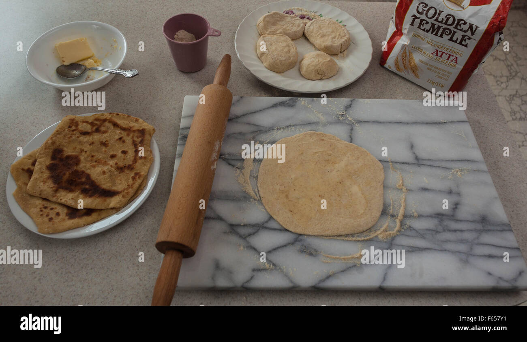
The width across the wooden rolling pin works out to 1.9 in.
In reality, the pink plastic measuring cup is 3.7 in wide.
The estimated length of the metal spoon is 5.5 in.
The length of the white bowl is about 7.0 in.
